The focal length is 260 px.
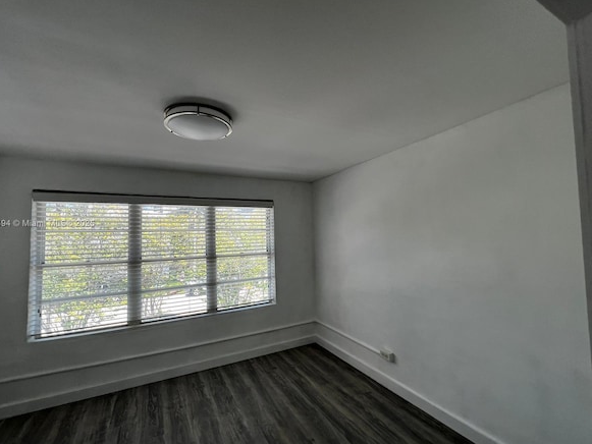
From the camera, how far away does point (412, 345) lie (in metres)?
2.26

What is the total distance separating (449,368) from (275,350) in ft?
6.63

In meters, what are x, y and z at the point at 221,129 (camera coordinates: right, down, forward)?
(-0.48, -0.59, 1.66)

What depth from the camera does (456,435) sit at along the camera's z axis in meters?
1.90

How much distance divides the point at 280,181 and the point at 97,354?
108 inches

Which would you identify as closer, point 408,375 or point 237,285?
point 408,375

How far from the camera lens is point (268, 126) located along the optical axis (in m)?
1.85

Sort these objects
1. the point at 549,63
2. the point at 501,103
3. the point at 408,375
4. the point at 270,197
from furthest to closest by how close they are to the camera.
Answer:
the point at 270,197
the point at 408,375
the point at 501,103
the point at 549,63

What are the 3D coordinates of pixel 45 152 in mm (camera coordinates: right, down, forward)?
(-2162, -599, 2199)

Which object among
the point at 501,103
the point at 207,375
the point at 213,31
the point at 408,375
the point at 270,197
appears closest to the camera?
the point at 213,31

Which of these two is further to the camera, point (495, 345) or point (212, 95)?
point (495, 345)

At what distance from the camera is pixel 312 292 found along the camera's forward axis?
3679 mm

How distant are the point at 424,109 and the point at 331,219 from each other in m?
1.82

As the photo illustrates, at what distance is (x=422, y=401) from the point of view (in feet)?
7.09

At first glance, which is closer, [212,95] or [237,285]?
[212,95]

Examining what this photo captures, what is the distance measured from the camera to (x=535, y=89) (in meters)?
1.49

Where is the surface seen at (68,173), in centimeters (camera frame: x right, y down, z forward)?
(-218, -46, 245)

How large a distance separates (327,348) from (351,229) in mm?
1601

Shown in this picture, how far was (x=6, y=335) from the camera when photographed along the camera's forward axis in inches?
85.9

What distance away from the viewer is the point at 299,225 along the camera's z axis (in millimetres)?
3656

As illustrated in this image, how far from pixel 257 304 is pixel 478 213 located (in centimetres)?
258

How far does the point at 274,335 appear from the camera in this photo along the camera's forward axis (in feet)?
11.0

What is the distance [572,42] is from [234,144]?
6.48 feet
